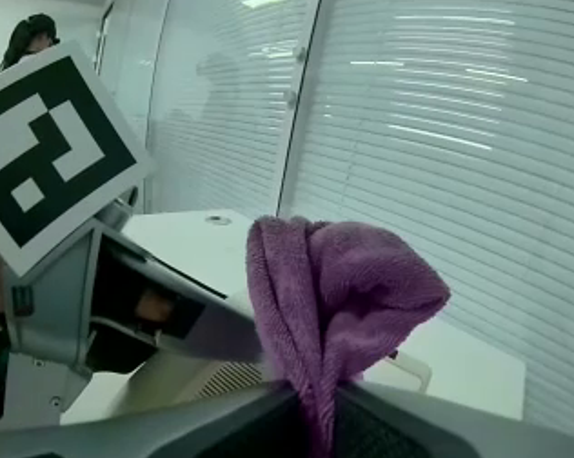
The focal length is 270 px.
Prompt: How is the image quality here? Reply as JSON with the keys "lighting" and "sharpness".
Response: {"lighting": "bright indoor light", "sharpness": "slightly soft"}

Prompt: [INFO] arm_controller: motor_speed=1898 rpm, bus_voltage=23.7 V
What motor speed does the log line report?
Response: 1898 rpm

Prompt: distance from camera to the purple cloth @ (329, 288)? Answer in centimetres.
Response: about 10 centimeters

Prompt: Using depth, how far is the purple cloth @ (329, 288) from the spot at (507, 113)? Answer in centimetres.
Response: about 45 centimeters

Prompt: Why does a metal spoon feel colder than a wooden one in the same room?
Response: Metal conducts heat away from your hand faster than wood does.

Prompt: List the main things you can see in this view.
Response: I can see a purple cloth, gripper parts, a black-and-white square marker, a white table, window blinds and part of a person's head.

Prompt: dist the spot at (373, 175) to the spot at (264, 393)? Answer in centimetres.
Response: about 50 centimeters

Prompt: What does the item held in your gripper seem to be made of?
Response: It seems to be made of a soft, fuzzy fabric, like towelling.

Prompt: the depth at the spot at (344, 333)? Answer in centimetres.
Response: about 10 centimeters

